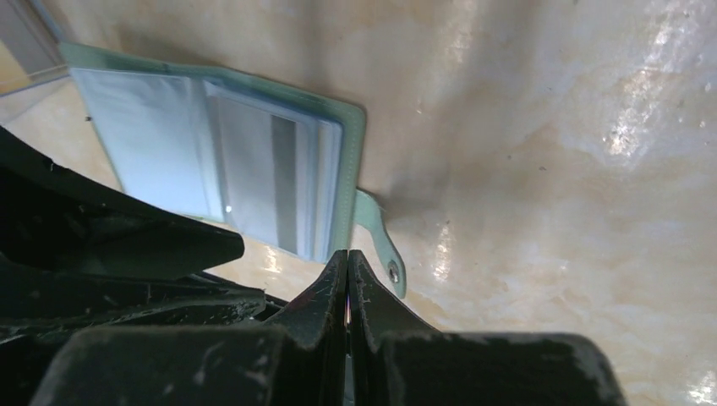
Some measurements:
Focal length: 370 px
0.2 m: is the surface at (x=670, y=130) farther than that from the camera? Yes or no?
No.

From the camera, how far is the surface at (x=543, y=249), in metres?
0.16

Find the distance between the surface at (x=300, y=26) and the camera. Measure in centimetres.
15

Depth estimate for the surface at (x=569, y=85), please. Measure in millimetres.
119

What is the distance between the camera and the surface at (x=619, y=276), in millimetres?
150

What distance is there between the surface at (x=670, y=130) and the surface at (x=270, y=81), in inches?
6

